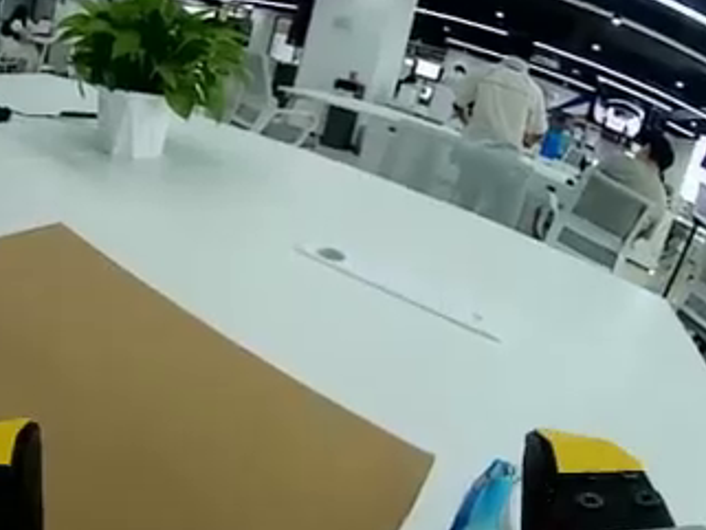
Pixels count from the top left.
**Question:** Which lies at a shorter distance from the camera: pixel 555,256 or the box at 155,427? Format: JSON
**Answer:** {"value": "box at 155,427"}

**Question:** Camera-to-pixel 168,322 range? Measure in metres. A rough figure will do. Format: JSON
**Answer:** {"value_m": 0.23}

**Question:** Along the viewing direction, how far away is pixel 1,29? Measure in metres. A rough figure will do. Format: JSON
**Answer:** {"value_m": 3.86}

